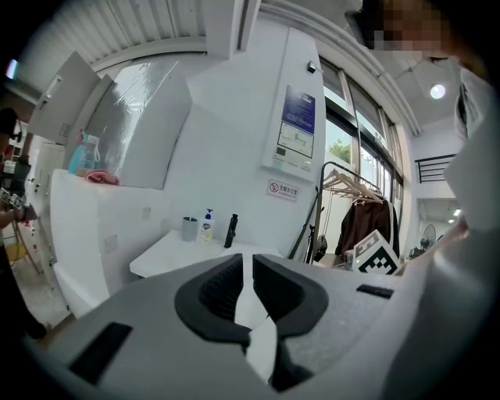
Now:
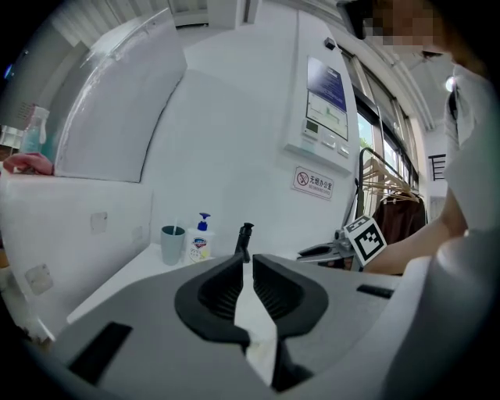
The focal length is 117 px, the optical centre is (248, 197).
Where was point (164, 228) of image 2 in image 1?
[184, 217]
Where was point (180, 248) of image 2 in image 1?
[194, 230]
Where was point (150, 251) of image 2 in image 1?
[171, 234]
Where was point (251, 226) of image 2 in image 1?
[236, 216]
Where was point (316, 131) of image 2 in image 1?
[283, 155]
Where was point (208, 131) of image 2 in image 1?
[210, 156]
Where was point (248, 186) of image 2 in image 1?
[236, 192]
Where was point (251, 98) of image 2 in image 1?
[239, 130]
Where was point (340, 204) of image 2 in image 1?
[304, 205]
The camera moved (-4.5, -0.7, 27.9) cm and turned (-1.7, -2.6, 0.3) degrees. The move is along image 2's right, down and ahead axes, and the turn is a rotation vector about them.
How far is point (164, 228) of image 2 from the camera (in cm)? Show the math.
Match in image 1: (184, 217)
Lens distortion: too large to triangulate
Estimated depth ≈ 34.5 cm
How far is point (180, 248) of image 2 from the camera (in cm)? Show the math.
Match in image 1: (194, 230)
Lens distortion: too large to triangulate
Estimated depth ≈ 34.3 cm
